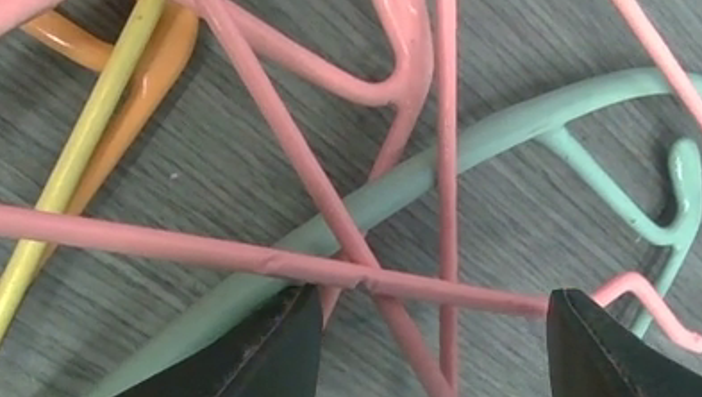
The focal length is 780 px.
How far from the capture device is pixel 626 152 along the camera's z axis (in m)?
0.19

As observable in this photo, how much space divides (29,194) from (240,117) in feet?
0.14

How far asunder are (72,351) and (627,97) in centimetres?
13.2

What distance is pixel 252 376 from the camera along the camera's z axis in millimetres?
99

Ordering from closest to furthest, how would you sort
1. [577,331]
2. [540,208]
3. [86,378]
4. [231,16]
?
[577,331] < [231,16] < [86,378] < [540,208]

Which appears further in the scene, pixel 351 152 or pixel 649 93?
pixel 649 93

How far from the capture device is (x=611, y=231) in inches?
7.64

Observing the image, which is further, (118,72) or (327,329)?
(327,329)

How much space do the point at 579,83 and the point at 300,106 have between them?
6.4 cm

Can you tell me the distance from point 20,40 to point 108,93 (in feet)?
0.07

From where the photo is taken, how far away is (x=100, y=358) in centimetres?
15.7

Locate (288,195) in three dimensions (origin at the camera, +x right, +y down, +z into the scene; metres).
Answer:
(-0.013, -0.001, 0.166)

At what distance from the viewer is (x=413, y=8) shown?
0.16m

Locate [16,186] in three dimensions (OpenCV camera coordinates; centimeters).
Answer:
(-6.1, -0.2, 15.0)

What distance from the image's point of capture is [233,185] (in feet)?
0.53

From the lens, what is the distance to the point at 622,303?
19.7 cm

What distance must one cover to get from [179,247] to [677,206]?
12.8 centimetres

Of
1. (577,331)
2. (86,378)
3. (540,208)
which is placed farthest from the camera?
(540,208)

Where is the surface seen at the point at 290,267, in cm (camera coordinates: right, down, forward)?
(-1.0, 1.2, 13.9)

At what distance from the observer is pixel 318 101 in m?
0.17

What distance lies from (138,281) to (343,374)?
0.05m

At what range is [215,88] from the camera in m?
0.16

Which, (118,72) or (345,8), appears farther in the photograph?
(345,8)
